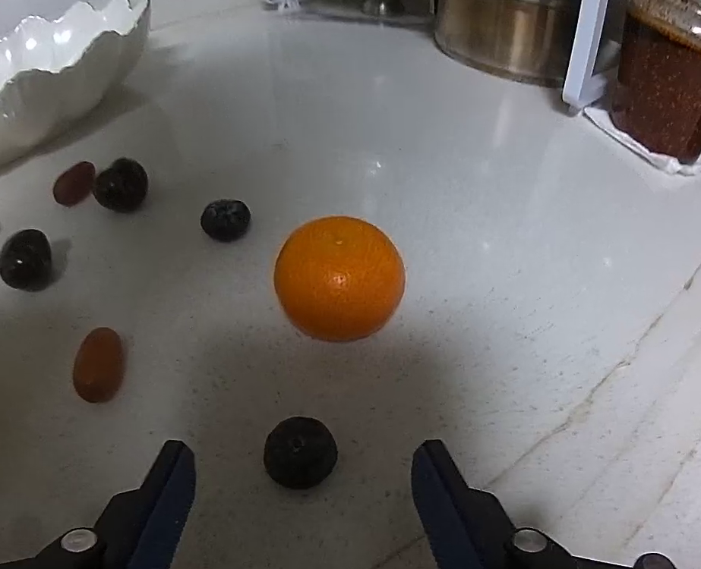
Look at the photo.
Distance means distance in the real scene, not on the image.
distance the spot at pixel (132, 469) to the spot at pixel (560, 175) = 27.1 centimeters
line length the spot at pixel (624, 386) to the spot at pixel (617, 259) = 7.9 centimeters
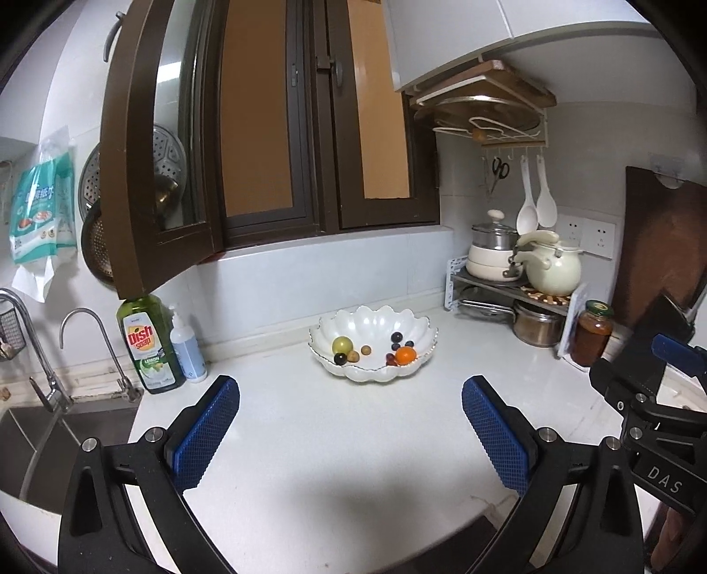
distance the spot at pixel (432, 224) to the spot at pixel (132, 355) = 91.9 centimeters
line length the spot at pixel (573, 253) to the spot at pixel (407, 518) = 64.4 centimeters
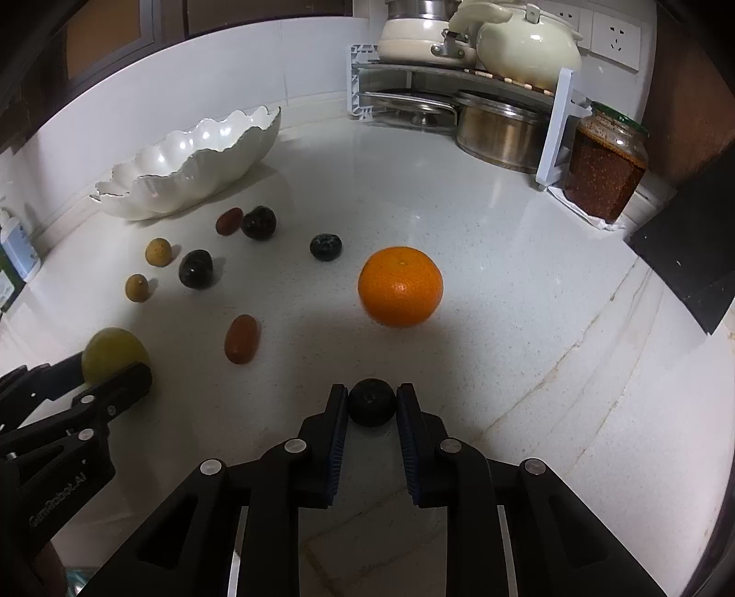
distance the spot at pixel (428, 272) to the spot at pixel (147, 364) = 16.5 centimeters
line length the spot at pixel (598, 419) to the spot at pixel (450, 293) = 12.4 centimeters
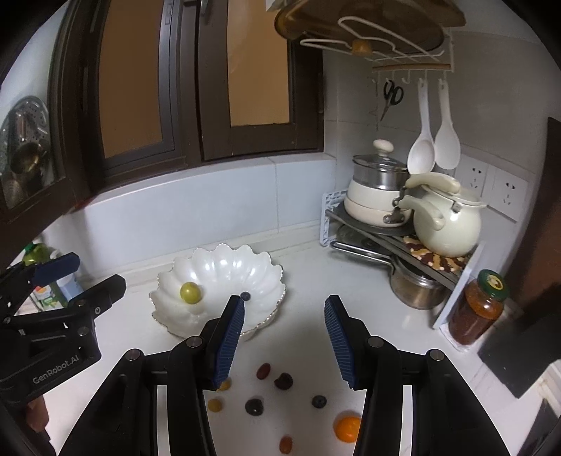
distance the spot at pixel (406, 404) to the spot at pixel (344, 105) = 68.9 centimeters
line length the spot at pixel (239, 57) to the spot at pixel (306, 342) = 68.1 centimeters
